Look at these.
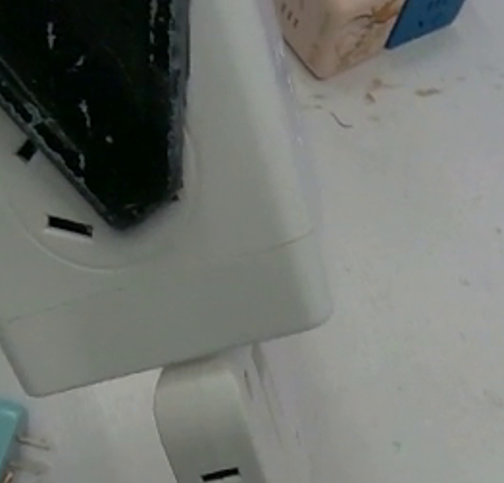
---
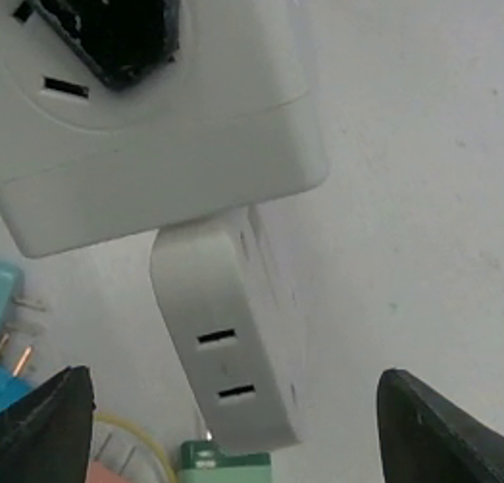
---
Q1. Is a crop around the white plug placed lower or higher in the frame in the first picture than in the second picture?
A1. Lower

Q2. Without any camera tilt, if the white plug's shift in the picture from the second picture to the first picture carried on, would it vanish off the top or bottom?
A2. Bottom

